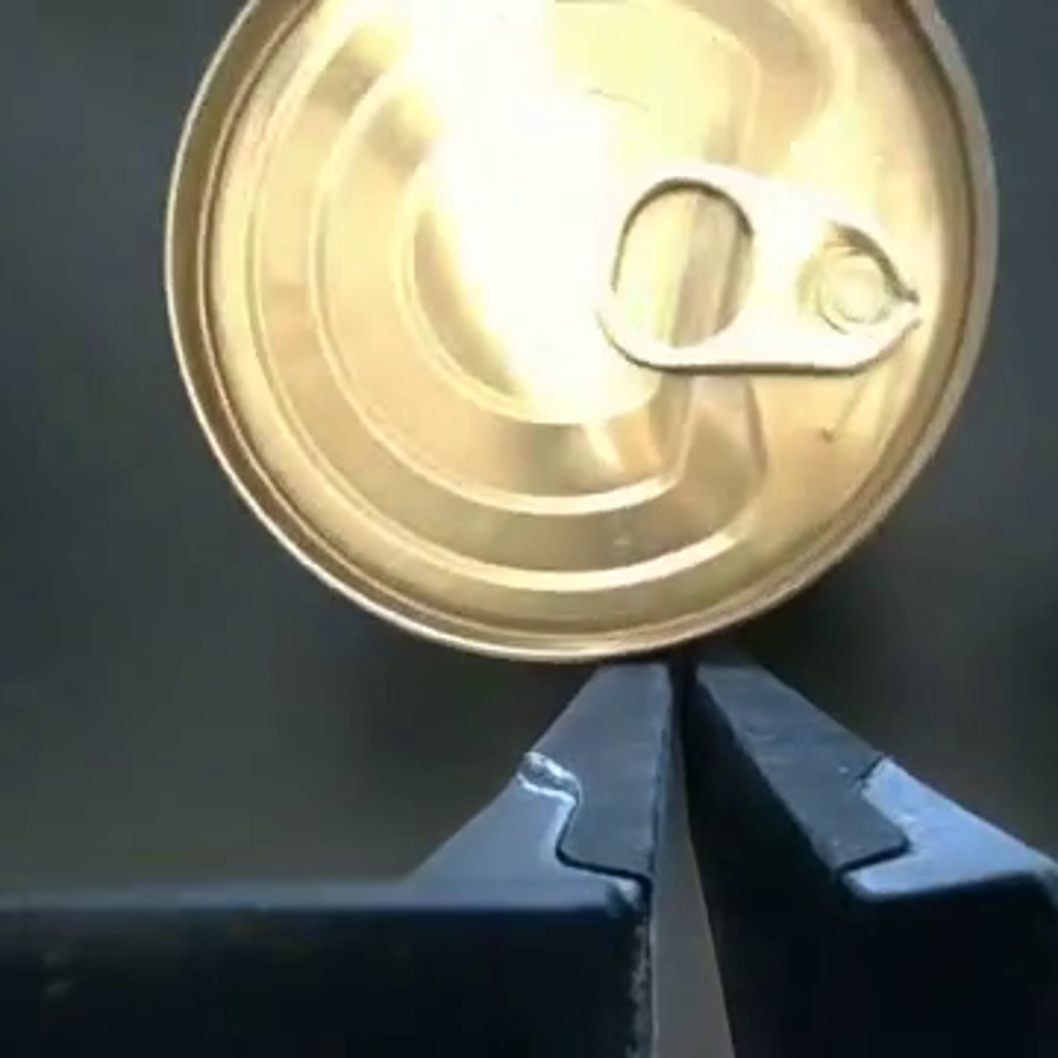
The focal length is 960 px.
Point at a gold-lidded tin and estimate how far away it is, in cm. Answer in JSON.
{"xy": [565, 495], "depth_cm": 8.9}
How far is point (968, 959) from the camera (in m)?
0.04
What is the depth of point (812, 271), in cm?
8.5
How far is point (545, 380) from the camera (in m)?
0.09
